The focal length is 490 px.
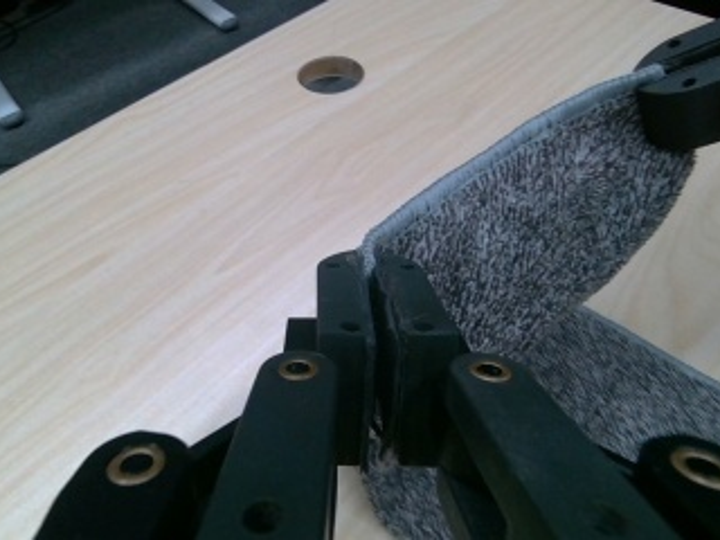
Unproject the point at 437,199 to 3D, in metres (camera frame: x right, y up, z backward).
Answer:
(0.017, 0.015, -0.108)

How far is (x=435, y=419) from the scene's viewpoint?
7.8 centimetres

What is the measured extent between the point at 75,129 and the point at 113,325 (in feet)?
4.318

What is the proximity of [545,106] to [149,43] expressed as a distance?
5.238ft

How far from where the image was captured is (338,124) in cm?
32.6

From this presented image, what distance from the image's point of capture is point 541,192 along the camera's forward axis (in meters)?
0.126

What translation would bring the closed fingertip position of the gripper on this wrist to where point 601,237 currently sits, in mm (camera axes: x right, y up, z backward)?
(65, 16, -27)

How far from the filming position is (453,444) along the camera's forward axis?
74mm

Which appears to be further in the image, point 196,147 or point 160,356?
point 196,147

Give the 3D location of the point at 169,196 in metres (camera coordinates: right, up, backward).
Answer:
(-0.115, 0.044, -0.287)

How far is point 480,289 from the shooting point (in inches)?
4.69

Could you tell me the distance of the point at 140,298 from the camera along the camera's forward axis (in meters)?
0.245

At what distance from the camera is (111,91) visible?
1398 millimetres

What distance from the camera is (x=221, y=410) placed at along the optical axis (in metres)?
0.211

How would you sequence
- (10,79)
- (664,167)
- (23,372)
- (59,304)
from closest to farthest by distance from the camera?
(664,167), (23,372), (59,304), (10,79)

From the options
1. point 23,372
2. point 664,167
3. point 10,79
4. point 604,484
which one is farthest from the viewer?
point 10,79

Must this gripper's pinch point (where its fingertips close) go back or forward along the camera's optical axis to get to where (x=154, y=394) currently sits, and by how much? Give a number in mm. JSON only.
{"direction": "forward", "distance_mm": 102}

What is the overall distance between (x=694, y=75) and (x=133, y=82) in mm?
1593

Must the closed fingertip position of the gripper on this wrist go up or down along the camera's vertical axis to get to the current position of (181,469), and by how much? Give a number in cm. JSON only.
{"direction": "down", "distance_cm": 1.7}

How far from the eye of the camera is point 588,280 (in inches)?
5.72

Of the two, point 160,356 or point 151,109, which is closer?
point 160,356

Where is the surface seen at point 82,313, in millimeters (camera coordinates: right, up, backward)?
(-142, -23, -238)

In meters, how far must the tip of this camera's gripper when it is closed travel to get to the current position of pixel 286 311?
0.135

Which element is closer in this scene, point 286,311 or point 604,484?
point 604,484

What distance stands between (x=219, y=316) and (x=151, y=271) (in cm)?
5.0

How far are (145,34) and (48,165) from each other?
1570 mm

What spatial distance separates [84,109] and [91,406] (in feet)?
4.662
